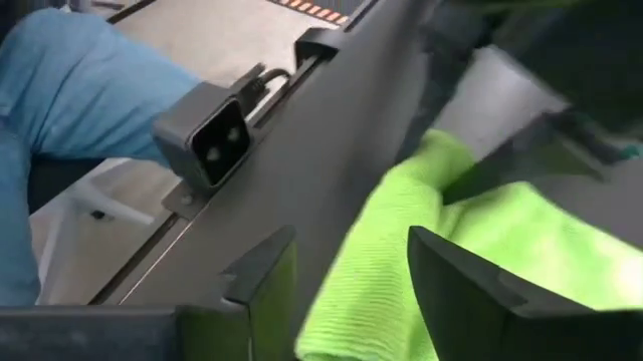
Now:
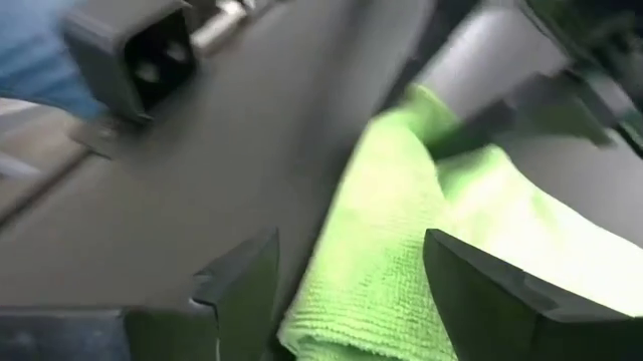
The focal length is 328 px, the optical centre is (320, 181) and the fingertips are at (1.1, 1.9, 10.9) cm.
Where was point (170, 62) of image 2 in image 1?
[229, 143]
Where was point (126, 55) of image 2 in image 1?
[193, 146]
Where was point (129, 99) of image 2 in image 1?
[202, 176]
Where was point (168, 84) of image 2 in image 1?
[230, 160]
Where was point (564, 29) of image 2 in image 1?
[551, 86]
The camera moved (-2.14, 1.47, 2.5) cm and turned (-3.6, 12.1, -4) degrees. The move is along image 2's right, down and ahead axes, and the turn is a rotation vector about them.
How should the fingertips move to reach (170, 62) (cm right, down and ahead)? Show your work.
Same point in image 1: (229, 143)
Lens distortion: small
Without the rotation = (229, 143) rotated by (3.6, -12.1, 4) degrees = (151, 108)
Parallax in y = 108 - 62 = 46 px
Pixels from centre = 108 - 181 = -73 px
Depth = (focal length * move down - pixels from centre * move ahead) / parallax = (328 * 1.47 - (-73) * 2.5) / 46 = (482.16 - (-182.5)) / 46 = 664.66 / 46 = 14.4 cm
Right of the camera = (x - centre x) * depth / focal length = (170 - 320) * 14.4 / 328 = -6.6 cm
Down from the camera = (y - centre y) * depth / focal length = (62 - 181) * 14.4 / 328 = -5.2 cm
From the fingertips = (right, down, depth) - fingertips = (-6.6, -5.2, 14.4) - (1.1, 1.9, 10.9) = (-7.7, -7.1, 3.5) cm
Is that point where the fingertips would close? no
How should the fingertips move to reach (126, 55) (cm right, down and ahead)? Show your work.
Same point in image 1: (193, 146)
Lens distortion: small
Without the rotation = (193, 146) rotated by (3.6, -12.1, 4) degrees = (107, 107)
Parallax in y = 107 - 55 = 52 px
Pixels from centre = 107 - 181 = -74 px
Depth = (focal length * move down - pixels from centre * move ahead) / parallax = (328 * 1.47 - (-74) * 2.5) / 52 = (482.16 - (-185)) / 52 = 667.16 / 52 = 12.8 cm
Right of the camera ~ -7.7 cm
Down from the camera ~ -5.0 cm
From the fingertips = (right, down, depth) - fingertips = (-7.7, -5.0, 12.8) - (1.1, 1.9, 10.9) = (-8.8, -6.9, 1.9) cm
Is that point where the fingertips would close? no
